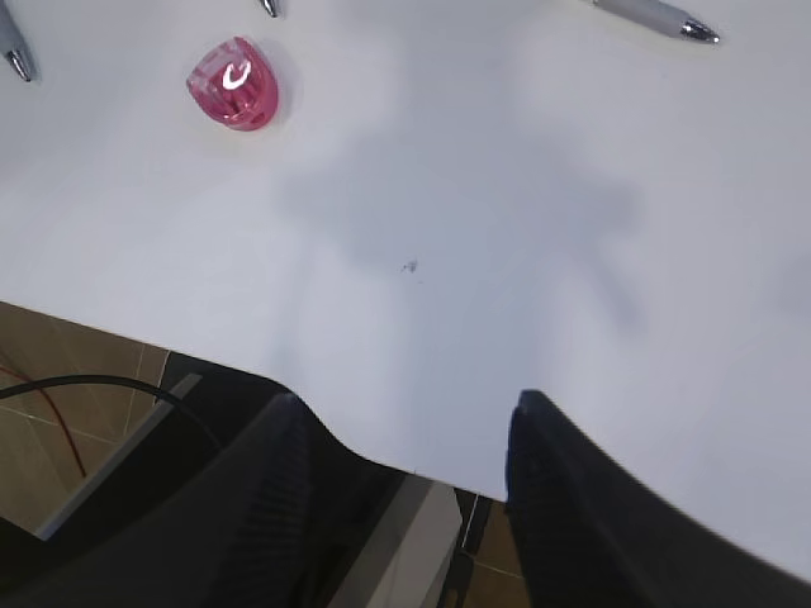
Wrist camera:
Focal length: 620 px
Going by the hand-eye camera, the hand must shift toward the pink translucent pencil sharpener up.
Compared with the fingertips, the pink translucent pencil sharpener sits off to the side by 75 mm left.
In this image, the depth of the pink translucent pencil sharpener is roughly 295 mm.
